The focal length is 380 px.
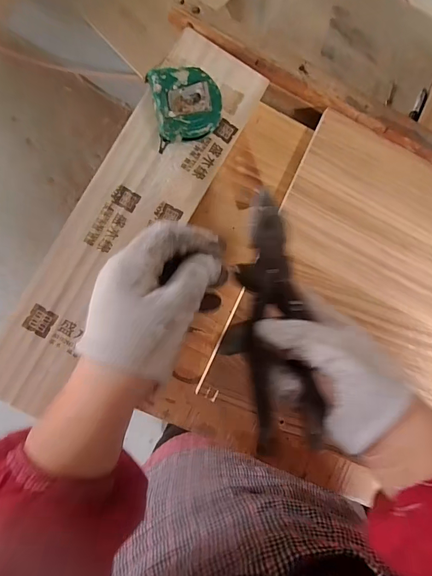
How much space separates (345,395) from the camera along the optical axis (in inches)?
9.57

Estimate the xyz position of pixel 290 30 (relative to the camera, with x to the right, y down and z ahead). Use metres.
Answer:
(0.093, -0.322, 0.470)

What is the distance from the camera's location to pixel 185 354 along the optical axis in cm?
35.6

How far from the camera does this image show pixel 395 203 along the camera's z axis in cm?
37.6

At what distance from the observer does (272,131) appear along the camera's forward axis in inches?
14.47

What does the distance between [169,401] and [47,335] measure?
124 millimetres

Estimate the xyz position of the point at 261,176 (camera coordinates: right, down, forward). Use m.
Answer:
(0.044, -0.109, 0.367)

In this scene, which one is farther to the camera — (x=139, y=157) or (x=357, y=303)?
(x=357, y=303)

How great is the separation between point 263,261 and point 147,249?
0.299 ft

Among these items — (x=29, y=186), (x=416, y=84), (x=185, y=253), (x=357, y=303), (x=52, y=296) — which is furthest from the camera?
(x=29, y=186)

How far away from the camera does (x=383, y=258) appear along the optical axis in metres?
0.38

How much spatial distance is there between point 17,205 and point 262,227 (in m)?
1.01

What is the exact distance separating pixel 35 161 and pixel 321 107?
94.5 centimetres

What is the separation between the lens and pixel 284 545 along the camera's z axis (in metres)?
0.30

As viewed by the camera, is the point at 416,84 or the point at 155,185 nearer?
the point at 155,185

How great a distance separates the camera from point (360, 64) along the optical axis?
0.50 metres

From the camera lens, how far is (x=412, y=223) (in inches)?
14.87

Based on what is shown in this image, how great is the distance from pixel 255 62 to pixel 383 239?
0.686 ft

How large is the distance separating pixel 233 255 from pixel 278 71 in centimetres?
17.4

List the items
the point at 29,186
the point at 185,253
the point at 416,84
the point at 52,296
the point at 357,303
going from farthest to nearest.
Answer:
1. the point at 29,186
2. the point at 416,84
3. the point at 357,303
4. the point at 52,296
5. the point at 185,253

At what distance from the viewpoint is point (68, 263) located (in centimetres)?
32.6

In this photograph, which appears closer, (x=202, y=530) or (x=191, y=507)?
(x=202, y=530)

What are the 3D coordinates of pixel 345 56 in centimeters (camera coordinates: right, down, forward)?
(16.9, -30.3, 49.2)
